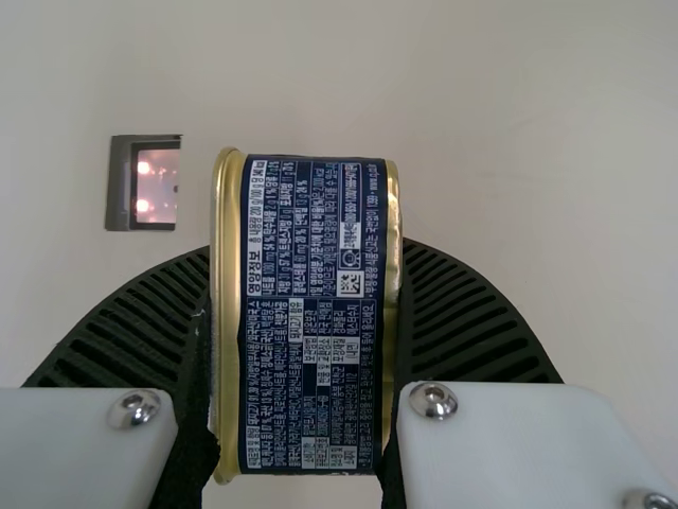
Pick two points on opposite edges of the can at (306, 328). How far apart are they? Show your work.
True size ≈ 8.4 cm
Endpoints: (306, 156), (306, 474)
Size in pixels = 474 - 156 = 318 px
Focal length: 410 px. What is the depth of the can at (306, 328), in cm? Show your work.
Distance = focal length · true size / size in pixels = 410 · 8.4 / 318 = 10.8 cm
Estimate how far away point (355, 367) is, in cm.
10.6
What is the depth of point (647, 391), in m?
0.21
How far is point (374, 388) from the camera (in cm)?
10.7
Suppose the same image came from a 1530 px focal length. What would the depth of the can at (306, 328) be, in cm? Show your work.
Distance = focal length · true size / size in pixels = 1530 · 8.4 / 318 = 40.4 cm
